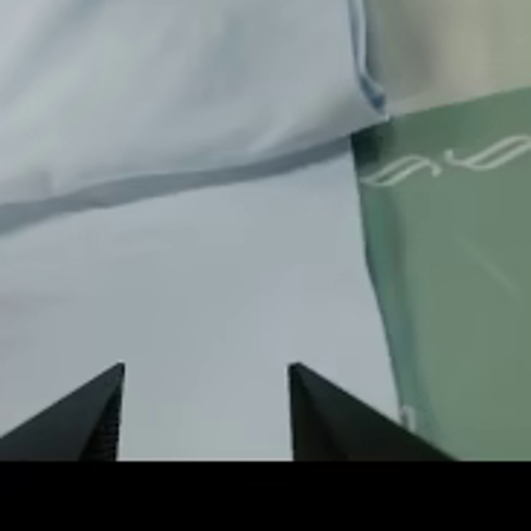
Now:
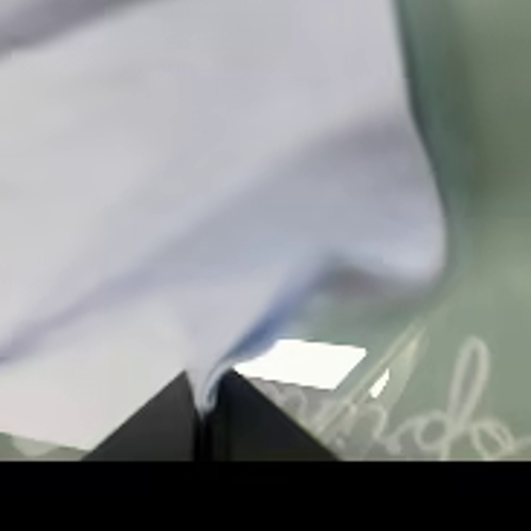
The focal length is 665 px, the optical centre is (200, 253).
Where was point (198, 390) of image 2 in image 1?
moved
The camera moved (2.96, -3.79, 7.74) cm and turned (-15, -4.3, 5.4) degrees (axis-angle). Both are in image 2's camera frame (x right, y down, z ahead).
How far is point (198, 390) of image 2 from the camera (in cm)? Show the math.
Match in image 1: it moved, so can't triangulate
Estimated depth ≈ 17.8 cm
